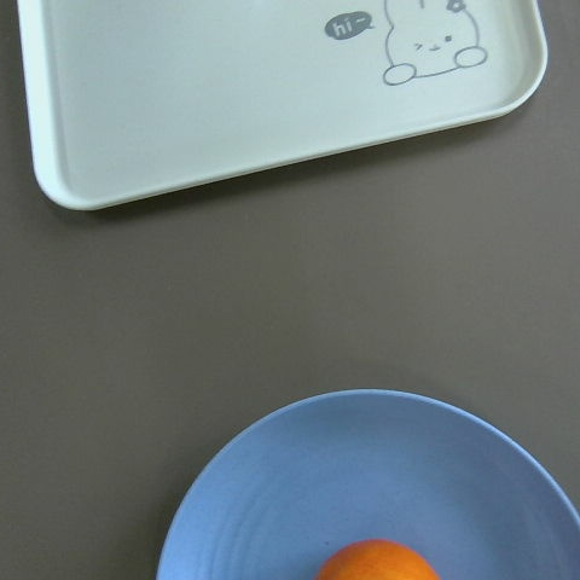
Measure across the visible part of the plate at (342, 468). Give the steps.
Physical span ≈ 18.5 cm
Edges: (193, 485), (556, 485)
Span in pixels = 556 - 193 = 363 px
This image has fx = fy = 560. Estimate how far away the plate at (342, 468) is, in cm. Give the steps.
Distance from the camera = focal length × physical span / span in pixels = 560 × 18.5 / 363 = 28.5 cm
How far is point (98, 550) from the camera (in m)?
0.337
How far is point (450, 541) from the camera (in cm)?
29.8
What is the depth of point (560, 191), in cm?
32.6
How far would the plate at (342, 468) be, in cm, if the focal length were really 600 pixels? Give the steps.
Distance from the camera = focal length × physical span / span in pixels = 600 × 18.5 / 363 = 30.6 cm
